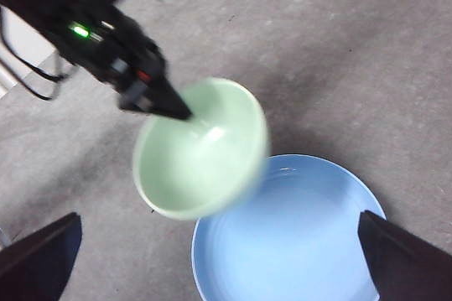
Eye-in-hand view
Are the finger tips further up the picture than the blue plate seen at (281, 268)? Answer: Yes
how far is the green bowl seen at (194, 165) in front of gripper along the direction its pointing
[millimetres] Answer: 257 mm
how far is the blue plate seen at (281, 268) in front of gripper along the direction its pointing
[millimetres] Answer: 201 mm
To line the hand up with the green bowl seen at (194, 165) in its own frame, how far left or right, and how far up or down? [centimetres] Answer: 3 cm left, then 10 cm down
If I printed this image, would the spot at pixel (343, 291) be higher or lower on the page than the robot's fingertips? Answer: Lower
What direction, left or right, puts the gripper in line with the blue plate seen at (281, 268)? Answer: Right
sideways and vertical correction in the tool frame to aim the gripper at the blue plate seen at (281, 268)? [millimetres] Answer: 61 mm right, then 192 mm down
